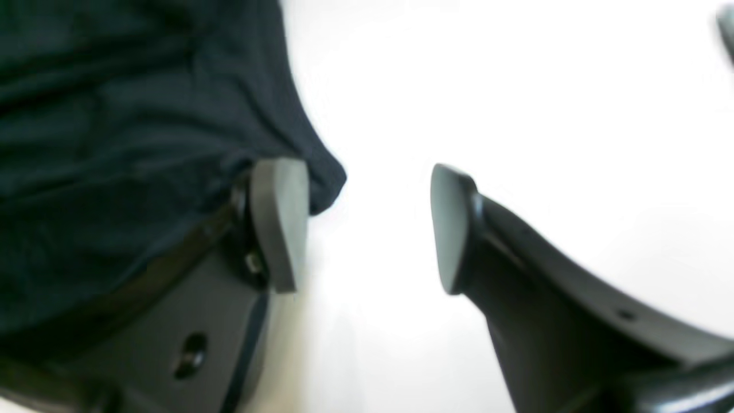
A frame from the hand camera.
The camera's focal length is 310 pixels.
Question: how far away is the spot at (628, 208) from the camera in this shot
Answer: roughly 0.242 m

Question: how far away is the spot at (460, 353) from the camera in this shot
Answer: roughly 0.195 m

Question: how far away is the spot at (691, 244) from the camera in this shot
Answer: roughly 0.245 m

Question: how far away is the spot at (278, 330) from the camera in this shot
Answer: roughly 0.180 m

